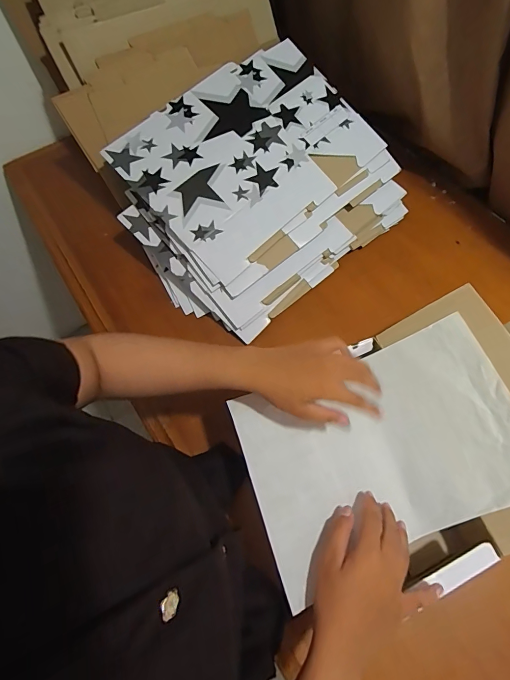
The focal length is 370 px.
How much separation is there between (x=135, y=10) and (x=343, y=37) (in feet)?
1.39

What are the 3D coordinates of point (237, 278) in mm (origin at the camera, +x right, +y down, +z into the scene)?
(-26, -108, 617)

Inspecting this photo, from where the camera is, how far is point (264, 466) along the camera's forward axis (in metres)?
0.45

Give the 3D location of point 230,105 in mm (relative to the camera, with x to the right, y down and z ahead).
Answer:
(-44, -438, 636)

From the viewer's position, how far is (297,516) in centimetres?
43.2

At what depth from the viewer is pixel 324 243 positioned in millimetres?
647

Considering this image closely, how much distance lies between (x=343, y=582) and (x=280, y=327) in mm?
367

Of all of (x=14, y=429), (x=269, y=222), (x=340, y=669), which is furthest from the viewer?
(x=269, y=222)

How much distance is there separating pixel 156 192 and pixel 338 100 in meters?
0.39

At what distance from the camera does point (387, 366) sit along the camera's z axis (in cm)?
50.4

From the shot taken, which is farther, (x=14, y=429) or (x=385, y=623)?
(x=385, y=623)

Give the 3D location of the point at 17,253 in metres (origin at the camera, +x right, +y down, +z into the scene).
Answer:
(-0.629, -0.242, 1.020)

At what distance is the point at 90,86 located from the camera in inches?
24.39

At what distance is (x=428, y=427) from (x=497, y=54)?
559 mm

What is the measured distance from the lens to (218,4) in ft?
2.08

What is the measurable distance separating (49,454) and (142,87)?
686 mm

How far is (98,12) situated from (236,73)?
25.6cm

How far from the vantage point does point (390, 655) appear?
490 millimetres

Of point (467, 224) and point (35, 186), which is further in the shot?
point (35, 186)

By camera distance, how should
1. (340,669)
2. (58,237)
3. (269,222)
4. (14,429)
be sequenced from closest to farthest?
1. (14,429)
2. (340,669)
3. (269,222)
4. (58,237)

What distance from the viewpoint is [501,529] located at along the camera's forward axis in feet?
1.39

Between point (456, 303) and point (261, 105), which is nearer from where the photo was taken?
point (456, 303)

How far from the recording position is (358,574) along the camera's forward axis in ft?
1.25
